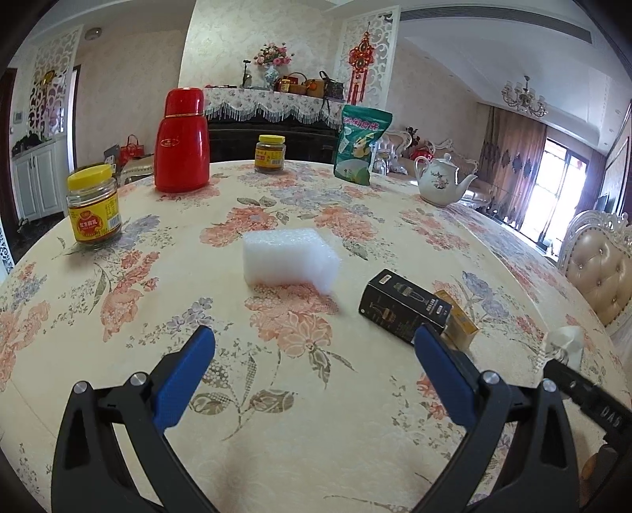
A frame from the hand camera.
**Quick check: width of the foam block at [289, 259]? Roughly is fine.**
~6 cm

**longest dimension the foam block at [289, 259]
Roughly is fine.**
~10 cm

**Checking: how far is the foam block at [289, 259] from my camera right now? Roughly is fine.**
~24 cm

**Which is more close to camera, the green pouch at [363, 146] or the black carton at [402, 306]?**
the black carton

**Is the red thermos at [181, 142] or is the white teapot at [440, 181] the farther one from the camera?**
the white teapot

